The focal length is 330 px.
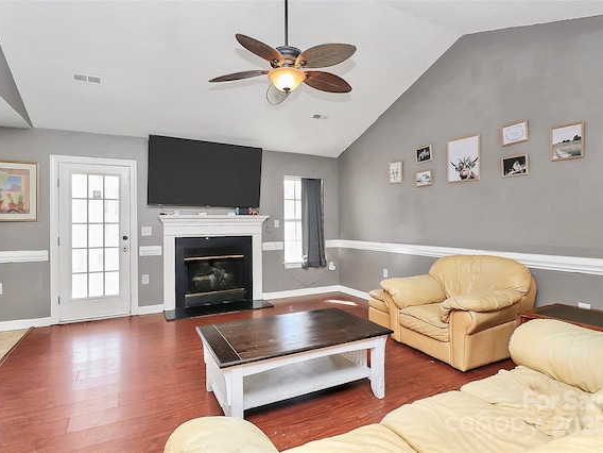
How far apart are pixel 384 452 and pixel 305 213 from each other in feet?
15.5

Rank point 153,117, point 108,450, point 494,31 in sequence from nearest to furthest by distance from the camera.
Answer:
point 108,450 < point 494,31 < point 153,117

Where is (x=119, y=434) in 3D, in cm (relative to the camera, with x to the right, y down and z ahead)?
(-112, 128, 201)

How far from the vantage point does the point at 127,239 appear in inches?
178

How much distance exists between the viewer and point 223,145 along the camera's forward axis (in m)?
5.01

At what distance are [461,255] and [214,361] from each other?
111 inches

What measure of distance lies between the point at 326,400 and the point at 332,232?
3.89 meters

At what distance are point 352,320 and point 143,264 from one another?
328 cm

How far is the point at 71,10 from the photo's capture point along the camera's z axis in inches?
105

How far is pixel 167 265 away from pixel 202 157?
5.39 feet

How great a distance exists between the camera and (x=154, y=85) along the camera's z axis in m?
3.67

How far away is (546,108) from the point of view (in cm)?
313

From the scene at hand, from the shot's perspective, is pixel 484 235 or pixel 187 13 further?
pixel 484 235

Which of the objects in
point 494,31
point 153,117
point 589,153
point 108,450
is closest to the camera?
point 108,450

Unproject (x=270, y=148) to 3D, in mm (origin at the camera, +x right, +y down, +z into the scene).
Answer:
(-519, -1279, 5410)

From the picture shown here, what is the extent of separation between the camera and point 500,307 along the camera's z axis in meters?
2.77

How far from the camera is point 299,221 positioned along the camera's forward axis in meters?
5.87

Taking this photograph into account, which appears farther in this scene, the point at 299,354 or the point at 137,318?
the point at 137,318

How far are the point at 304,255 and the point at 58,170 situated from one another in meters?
3.75

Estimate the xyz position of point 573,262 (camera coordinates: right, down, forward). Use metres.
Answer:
(2.38, 0.31, 2.96)

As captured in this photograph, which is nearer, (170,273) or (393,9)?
(393,9)

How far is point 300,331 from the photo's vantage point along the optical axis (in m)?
2.48

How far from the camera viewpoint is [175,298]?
478cm
